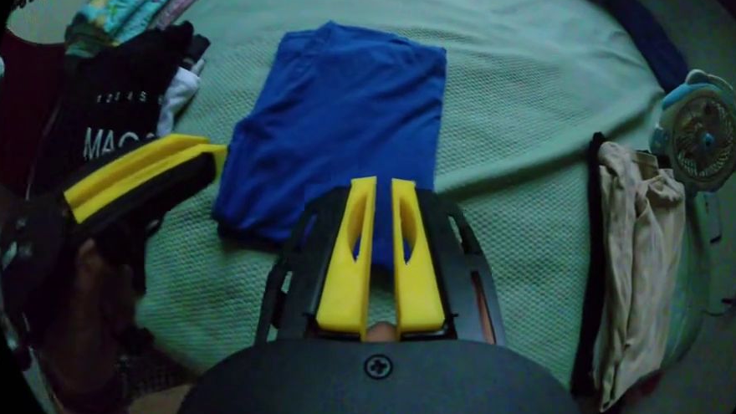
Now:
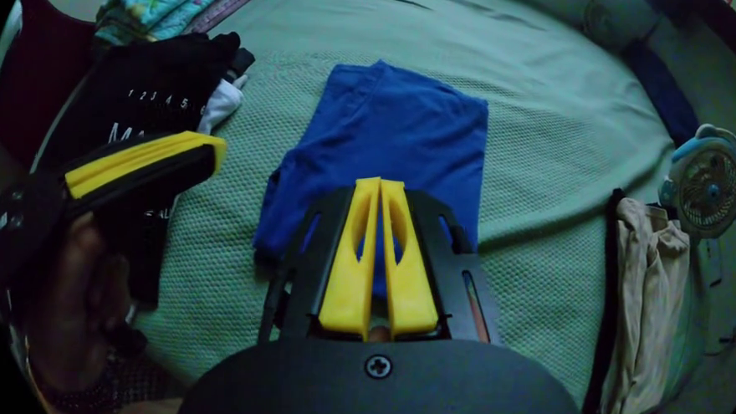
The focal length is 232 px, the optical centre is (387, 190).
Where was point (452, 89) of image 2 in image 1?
[407, 41]
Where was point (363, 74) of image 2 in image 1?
[311, 38]
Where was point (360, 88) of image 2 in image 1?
[307, 51]
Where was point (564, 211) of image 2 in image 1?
[537, 157]
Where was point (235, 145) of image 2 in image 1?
[195, 127]
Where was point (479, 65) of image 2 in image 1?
[441, 16]
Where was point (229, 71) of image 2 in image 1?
[186, 58]
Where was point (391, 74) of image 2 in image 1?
[340, 33]
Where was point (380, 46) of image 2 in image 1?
[336, 9]
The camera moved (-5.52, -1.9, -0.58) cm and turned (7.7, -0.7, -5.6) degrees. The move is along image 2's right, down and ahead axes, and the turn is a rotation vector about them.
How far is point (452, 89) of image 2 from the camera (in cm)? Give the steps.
Match in image 1: (407, 41)
Lens distortion: too large to triangulate
Estimated depth ~ 37.8 cm
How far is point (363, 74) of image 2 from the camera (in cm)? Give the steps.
Match in image 1: (311, 38)
Lens distortion: too large to triangulate
Estimated depth ~ 34.9 cm
